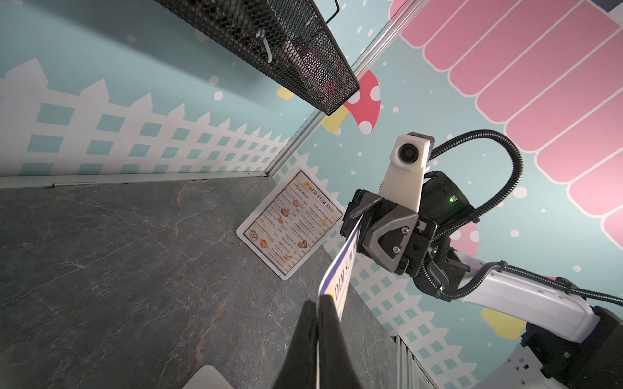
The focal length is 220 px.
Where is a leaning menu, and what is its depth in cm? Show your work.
Location: (289, 224)
Edges: (258, 256), (322, 189)
Size in pixels = sqrt((322 - 258)**2 + (256 - 189)**2) = 93 px
Physical size ~ 21.4 cm
Distance = focal length * physical size / size in pixels = 220 * 21.4 / 93 = 50.6 cm
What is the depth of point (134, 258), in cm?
33.2
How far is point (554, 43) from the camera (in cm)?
56.0
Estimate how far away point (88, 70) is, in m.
0.28
